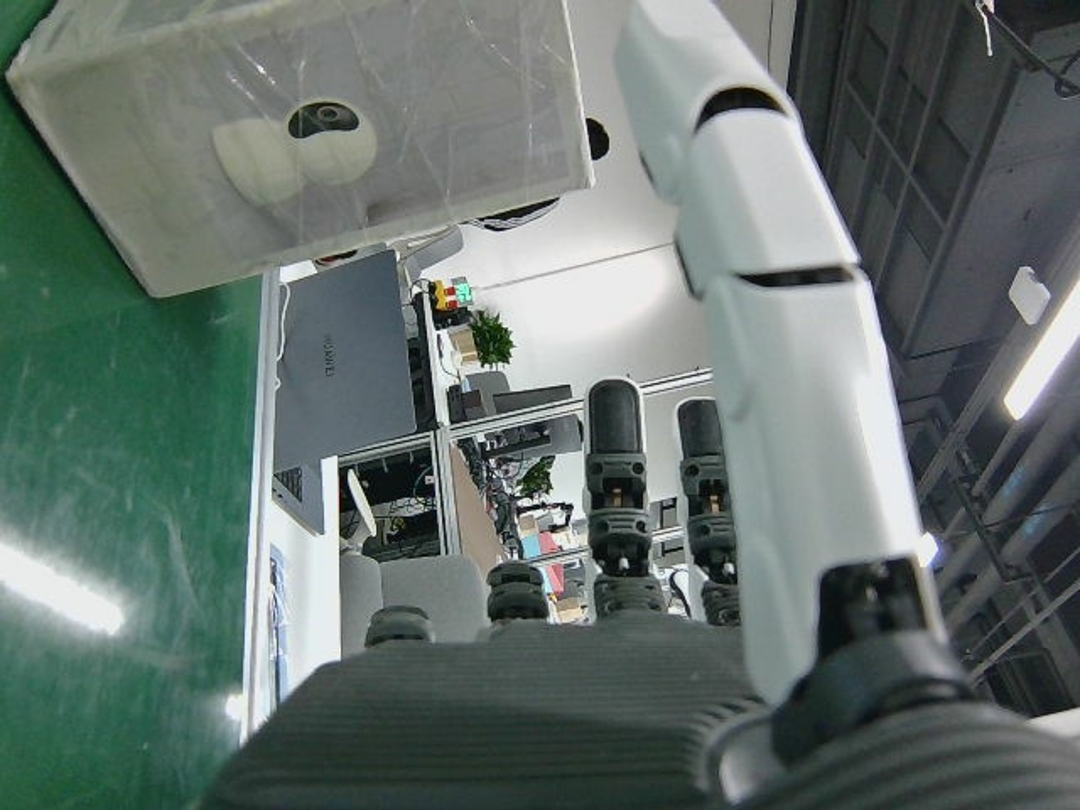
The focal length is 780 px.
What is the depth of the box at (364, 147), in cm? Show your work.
Physical size ~ 16.9 cm
Opposite edges: (51, 147), (586, 147)
Size in pixels = 586 - 51 = 535 px
Depth = focal length * physical size / size in pixels = 780 * 16.9 / 535 = 24.6 cm
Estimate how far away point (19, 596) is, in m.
0.185
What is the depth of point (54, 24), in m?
0.239
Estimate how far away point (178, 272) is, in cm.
27.6
